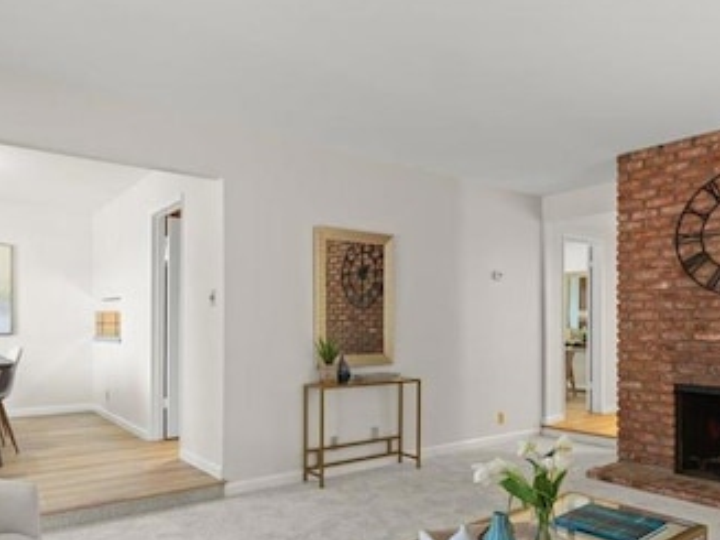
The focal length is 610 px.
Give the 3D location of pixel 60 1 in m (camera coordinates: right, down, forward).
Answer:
(-1.24, -1.09, 2.58)

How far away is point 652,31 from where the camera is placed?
2877 millimetres

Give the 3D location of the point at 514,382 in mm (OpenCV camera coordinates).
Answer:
(1478, 1099, 5843)

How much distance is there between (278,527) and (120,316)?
12.4 ft

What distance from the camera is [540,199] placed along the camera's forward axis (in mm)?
6305

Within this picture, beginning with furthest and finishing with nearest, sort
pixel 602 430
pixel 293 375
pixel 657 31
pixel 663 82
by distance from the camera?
pixel 602 430 > pixel 293 375 > pixel 663 82 > pixel 657 31

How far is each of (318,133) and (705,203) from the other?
2.69m

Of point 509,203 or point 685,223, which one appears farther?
point 509,203

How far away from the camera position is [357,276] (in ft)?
15.5

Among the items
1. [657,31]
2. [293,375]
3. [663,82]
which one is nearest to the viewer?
[657,31]

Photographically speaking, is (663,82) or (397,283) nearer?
(663,82)

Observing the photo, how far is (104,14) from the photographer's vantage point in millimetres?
2691

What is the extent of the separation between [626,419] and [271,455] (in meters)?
2.66

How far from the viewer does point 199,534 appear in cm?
320

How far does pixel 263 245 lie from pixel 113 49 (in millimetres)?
1601

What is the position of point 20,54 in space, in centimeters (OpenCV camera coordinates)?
(-167, -105, 306)

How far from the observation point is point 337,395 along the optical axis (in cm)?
457

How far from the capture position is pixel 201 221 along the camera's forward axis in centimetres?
435

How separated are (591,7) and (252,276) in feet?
8.32

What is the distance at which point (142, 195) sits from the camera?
5812mm

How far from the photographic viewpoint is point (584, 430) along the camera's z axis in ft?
19.2

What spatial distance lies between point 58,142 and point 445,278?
3199 mm

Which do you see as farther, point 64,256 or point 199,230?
point 64,256
